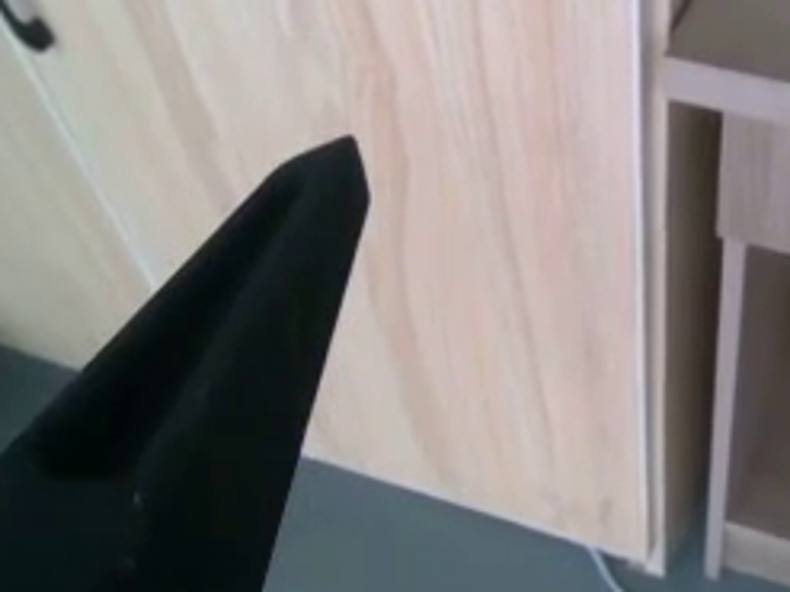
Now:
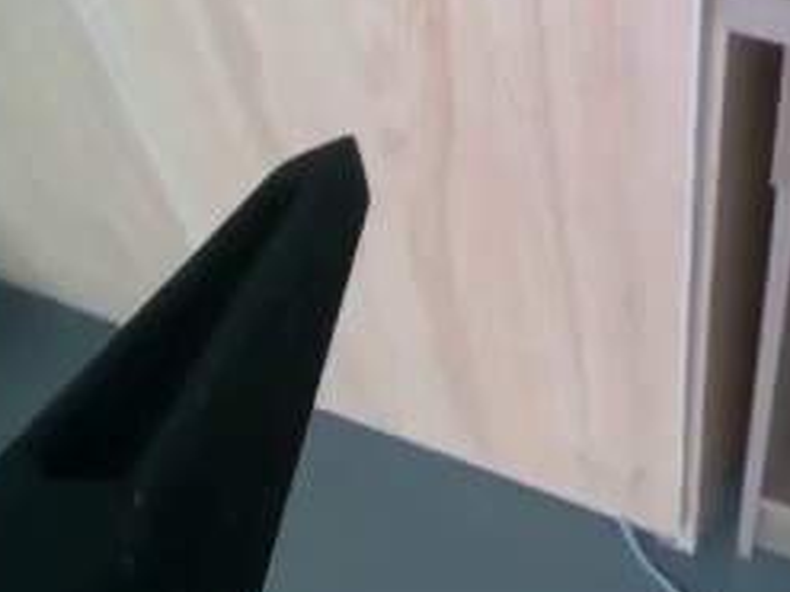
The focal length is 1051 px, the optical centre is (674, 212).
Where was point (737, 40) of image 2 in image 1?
[676, 107]
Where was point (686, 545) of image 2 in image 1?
[655, 570]
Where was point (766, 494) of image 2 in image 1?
[730, 519]
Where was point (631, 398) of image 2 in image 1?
[593, 436]
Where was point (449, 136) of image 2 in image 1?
[403, 196]
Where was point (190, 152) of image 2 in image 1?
[148, 212]
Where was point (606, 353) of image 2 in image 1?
[566, 395]
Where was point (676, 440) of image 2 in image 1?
[638, 474]
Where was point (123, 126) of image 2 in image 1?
[79, 188]
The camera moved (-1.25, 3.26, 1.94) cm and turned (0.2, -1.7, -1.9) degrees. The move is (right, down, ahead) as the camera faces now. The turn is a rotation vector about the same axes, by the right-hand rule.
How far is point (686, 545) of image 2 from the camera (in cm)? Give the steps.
Match in image 1: (655, 570)
Lens distortion: small
Without the rotation = (655, 570) rotated by (-0.2, 1.7, 1.9) degrees = (674, 574)
Disparity in y = 574 − 545 = 29 px
Pixels from centre = 574 − 212 = 362 px
Depth = (focal length × move down − pixels from centre × move ahead) / disparity = (1051 × 3.26 − 362 × 1.94) / 29 = (3426.26 − 702.28) / 29 = 2723.98 / 29 = 93.9 cm
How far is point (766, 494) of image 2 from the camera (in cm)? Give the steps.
Match in image 1: (730, 519)
Lens distortion: small
Without the rotation = (730, 519) rotated by (-0.2, 1.7, 1.9) degrees = (751, 526)
Disparity in y = 526 − 494 = 32 px
Pixels from centre = 526 − 212 = 314 px
Depth = (focal length × move down − pixels from centre × move ahead) / disparity = (1051 × 3.26 − 314 × 1.94) / 32 = (3426.26 − 609.16) / 32 = 2817.1 / 32 = 88.0 cm
